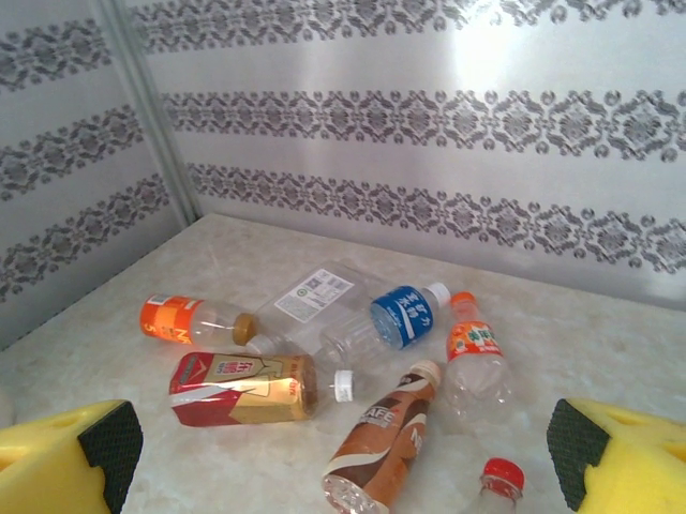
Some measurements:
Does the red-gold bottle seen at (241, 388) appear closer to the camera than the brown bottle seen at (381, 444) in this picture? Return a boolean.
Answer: false
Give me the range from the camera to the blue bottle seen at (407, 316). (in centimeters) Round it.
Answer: around 46 centimeters
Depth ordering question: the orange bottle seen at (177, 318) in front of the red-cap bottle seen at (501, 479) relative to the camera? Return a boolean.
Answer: false
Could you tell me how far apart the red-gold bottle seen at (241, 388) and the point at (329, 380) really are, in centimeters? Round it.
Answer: around 9 centimeters
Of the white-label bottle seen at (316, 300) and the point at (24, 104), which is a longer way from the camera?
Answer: the point at (24, 104)
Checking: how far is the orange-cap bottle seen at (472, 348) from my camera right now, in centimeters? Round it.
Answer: around 41 centimeters
